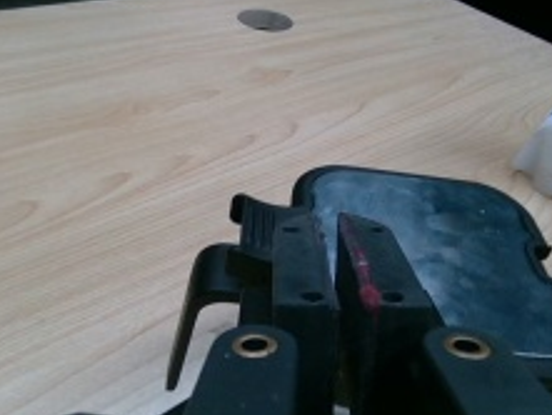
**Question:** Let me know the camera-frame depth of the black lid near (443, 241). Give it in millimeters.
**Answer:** roughly 143 mm

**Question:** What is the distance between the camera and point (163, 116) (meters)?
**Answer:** roughly 0.341 m

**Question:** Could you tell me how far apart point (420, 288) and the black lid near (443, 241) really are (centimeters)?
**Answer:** roughly 6.9 cm

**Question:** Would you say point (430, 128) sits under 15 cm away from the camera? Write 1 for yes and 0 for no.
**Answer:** 0

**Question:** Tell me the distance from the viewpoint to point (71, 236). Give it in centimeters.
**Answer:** roughly 25.0 cm

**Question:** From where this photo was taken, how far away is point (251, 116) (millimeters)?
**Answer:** roughly 356 mm

